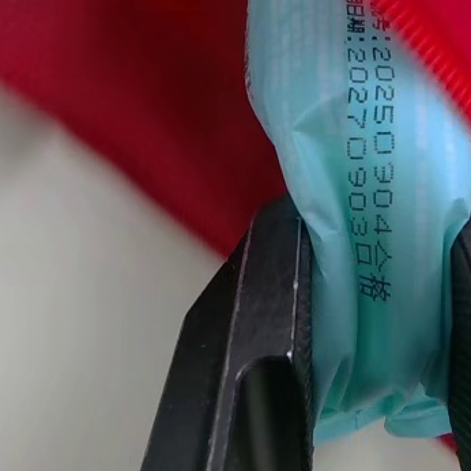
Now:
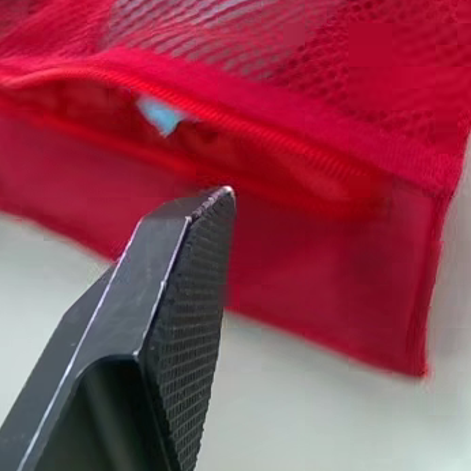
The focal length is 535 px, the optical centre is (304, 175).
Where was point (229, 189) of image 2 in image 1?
moved
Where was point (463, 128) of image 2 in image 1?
moved
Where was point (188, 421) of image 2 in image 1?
on the gripper
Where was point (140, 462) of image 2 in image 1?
on the gripper
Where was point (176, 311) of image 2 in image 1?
on the gripper
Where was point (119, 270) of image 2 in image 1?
on the gripper
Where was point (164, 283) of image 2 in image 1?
on the gripper
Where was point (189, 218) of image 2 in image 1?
on the gripper
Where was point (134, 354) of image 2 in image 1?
on the gripper
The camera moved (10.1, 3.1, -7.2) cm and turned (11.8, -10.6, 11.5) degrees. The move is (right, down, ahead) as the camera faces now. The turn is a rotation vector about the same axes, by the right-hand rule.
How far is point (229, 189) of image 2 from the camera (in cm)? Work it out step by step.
Same point in image 1: it moved, so can't triangulate
Estimated depth ≈ 10.0 cm
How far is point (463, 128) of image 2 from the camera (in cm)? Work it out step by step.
Same point in image 1: it moved, so can't triangulate
Estimated depth ≈ 13.3 cm
